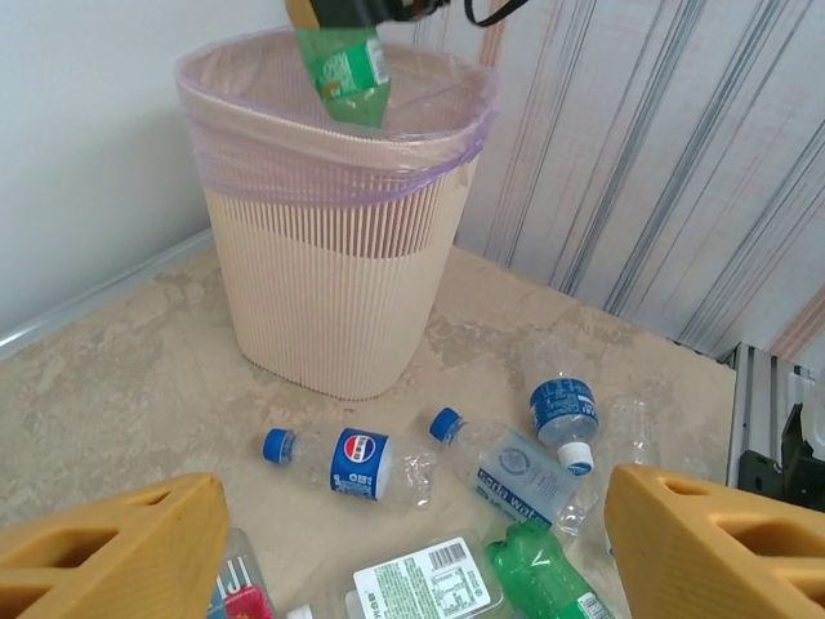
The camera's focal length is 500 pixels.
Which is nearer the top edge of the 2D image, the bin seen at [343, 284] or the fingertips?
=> the bin seen at [343, 284]
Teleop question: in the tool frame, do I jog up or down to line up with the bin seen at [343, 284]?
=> down
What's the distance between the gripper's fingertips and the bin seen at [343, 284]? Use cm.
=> 34.7
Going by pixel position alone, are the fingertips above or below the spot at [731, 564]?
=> above
